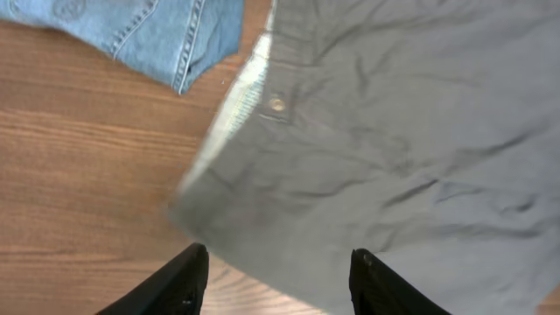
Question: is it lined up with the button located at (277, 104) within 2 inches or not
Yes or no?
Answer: Yes.

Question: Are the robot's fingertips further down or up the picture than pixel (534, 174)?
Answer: In the picture, the robot's fingertips appear further down.

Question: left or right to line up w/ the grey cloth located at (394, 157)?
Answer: My answer: right.

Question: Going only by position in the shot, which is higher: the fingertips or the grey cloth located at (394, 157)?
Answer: The grey cloth located at (394, 157) is higher in the shot.

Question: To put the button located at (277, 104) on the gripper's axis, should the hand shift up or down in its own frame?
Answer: Shift down.

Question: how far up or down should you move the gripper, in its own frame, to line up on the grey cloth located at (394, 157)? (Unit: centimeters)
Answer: Move the gripper 9.4 centimeters down.

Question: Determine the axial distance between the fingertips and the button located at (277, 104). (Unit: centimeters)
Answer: I'd say 28.5 centimeters.

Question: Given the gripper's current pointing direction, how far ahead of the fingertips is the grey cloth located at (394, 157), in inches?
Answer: Approx. 10.6 inches.

